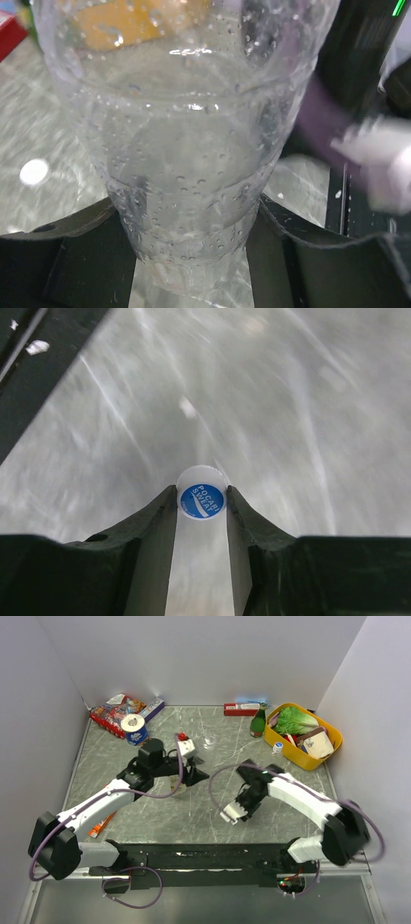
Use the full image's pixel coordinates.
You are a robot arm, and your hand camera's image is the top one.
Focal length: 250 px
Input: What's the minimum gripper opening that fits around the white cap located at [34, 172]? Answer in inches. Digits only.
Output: 1.8
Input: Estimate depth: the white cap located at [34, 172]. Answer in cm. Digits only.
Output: 37.5
